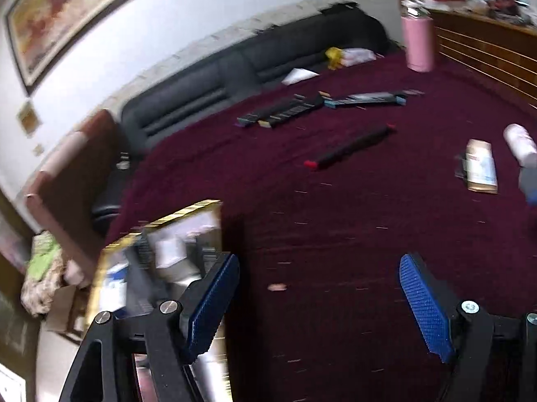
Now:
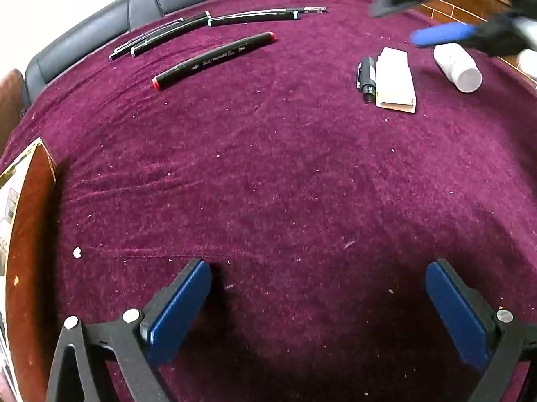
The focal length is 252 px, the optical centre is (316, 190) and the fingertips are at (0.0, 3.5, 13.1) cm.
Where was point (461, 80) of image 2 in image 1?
[524, 161]
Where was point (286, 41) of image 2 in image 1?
[402, 131]
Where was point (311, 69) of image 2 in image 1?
[429, 160]
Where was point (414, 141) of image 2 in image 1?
[497, 216]
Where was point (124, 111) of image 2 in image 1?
[291, 184]
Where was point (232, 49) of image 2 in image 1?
[366, 140]
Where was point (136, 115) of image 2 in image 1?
[305, 190]
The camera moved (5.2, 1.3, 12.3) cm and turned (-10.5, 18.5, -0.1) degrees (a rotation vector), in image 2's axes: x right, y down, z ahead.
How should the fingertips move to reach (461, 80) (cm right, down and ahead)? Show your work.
Same point in image 1: (524, 161)
Lens distortion: too large to triangulate
Depth ≈ 19.9 cm
Right of the camera ≈ 14.1 cm
Down from the camera ≈ -10.8 cm
Offset = (right, down, depth) − fingertips = (14.1, -10.8, 19.9) − (0.0, 3.5, 13.1) = (14.1, -14.3, 6.8) cm
Would the fingertips close on that exact spot? no
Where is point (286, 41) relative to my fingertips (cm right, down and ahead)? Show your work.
Same point in image 1: (402, 131)
Lens distortion: too large to triangulate
Depth ≈ 26.3 cm
Right of the camera ≈ -3.6 cm
Down from the camera ≈ -17.9 cm
Offset = (right, down, depth) − fingertips = (-3.6, -17.9, 26.3) − (0.0, 3.5, 13.1) = (-3.6, -21.4, 13.2) cm
Would the fingertips close on that exact spot? no
